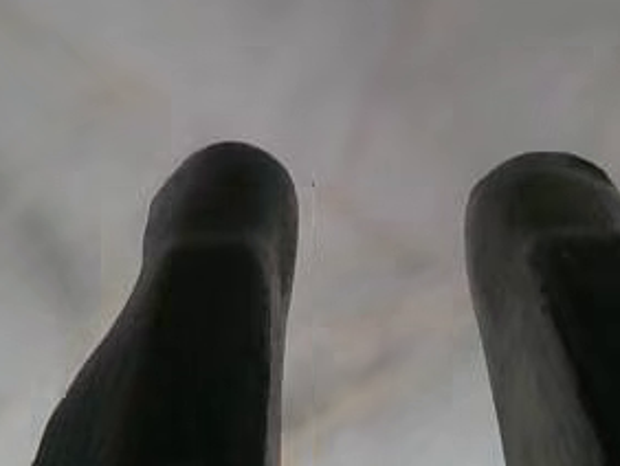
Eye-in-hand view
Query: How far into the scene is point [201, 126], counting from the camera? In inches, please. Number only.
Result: 24.1
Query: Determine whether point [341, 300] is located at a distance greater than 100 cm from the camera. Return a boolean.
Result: False
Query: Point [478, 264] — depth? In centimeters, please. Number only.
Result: 9.7
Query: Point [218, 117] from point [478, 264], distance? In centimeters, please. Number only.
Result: 52.6
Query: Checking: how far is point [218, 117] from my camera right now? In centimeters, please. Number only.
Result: 61.0
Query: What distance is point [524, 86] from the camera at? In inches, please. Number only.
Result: 23.0
